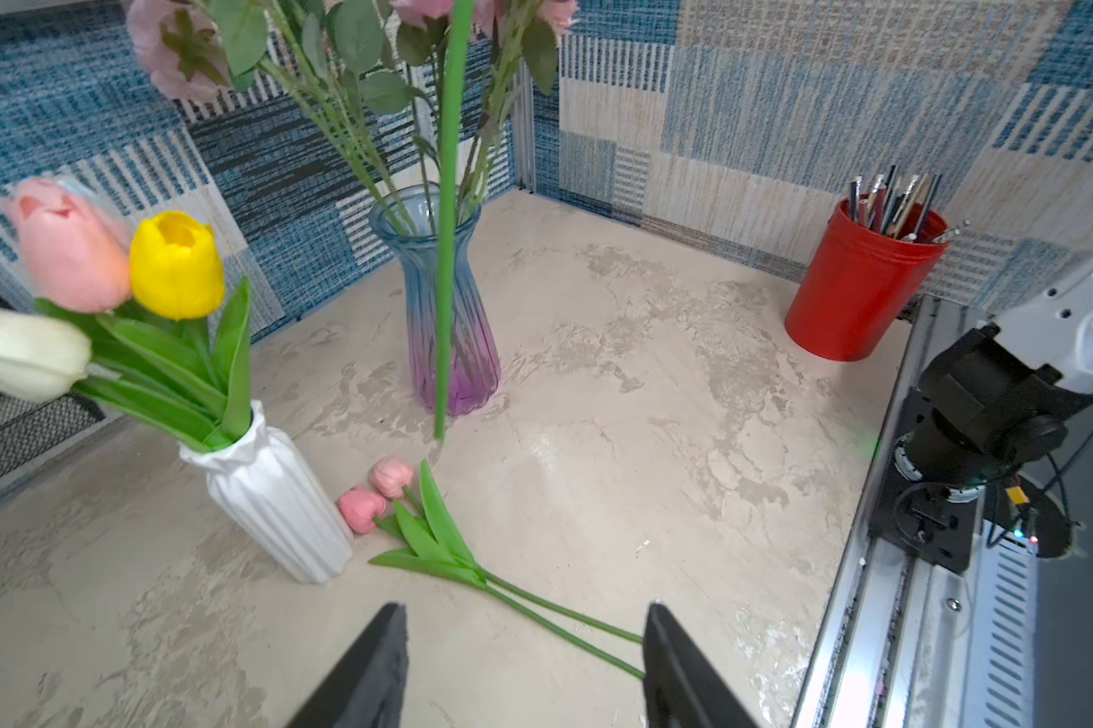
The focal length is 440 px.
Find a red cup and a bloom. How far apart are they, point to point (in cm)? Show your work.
Red cup: pixel (868, 269), depth ≈ 47.6 cm
Bloom: pixel (25, 353), depth ≈ 17.4 cm
Gap in the image plane ≈ 58.0 cm
Depth gap = 47.6 - 17.4 = 30.2 cm
Total distance = sqrt(gap in the image plane^2 + depth gap^2) = sqrt(58.0^2 + 30.2^2) = 65.4 cm
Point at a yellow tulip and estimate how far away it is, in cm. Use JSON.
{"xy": [178, 264], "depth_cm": 17.9}
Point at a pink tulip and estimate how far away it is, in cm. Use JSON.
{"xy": [73, 239], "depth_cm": 17.1}
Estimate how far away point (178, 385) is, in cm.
24.0
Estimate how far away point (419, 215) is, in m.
0.42
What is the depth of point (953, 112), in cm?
50.8
